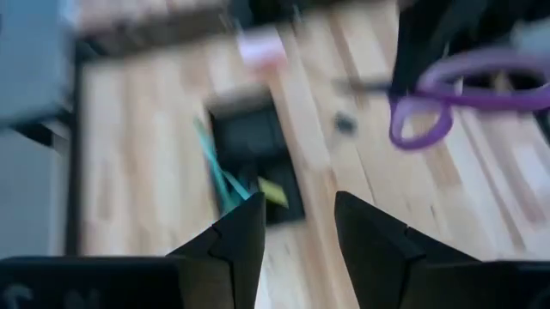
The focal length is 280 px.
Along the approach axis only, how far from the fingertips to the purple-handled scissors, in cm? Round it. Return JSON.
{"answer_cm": 9}
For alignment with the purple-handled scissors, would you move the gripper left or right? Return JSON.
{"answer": "right"}
